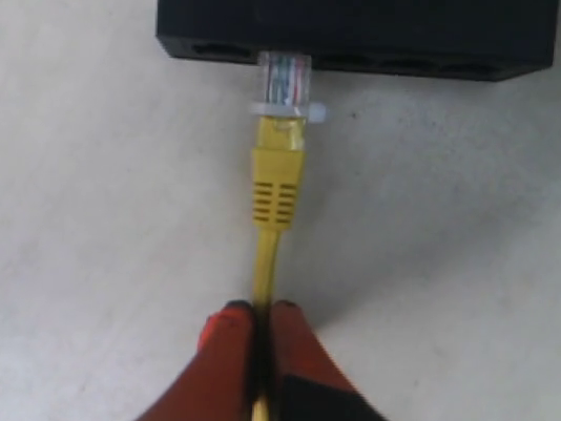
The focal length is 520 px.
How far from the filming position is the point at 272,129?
105mm

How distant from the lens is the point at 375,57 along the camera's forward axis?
105 millimetres

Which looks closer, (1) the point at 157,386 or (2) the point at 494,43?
(2) the point at 494,43

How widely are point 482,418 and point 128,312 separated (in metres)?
0.095

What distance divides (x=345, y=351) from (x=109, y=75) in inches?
3.54

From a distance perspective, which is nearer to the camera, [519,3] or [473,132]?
[519,3]

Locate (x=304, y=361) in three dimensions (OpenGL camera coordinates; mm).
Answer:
(4, -26, -89)

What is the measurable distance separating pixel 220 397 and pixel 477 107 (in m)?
0.096

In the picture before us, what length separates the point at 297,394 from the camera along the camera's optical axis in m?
0.080

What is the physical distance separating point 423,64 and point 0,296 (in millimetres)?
112

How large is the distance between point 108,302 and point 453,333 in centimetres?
8.8

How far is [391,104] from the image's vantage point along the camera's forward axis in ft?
0.424

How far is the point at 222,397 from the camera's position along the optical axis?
0.077 metres

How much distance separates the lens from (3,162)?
122mm

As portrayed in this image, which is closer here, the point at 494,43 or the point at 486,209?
the point at 494,43

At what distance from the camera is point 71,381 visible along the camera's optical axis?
12.9 cm

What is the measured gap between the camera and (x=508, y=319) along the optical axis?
0.450ft

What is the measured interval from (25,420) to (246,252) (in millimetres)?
69

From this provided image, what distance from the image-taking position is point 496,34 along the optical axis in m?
0.100

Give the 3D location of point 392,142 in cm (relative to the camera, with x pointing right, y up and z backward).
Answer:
(2.8, 1.7, -13.0)

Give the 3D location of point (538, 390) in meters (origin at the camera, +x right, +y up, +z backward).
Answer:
(0.067, -0.047, -0.140)
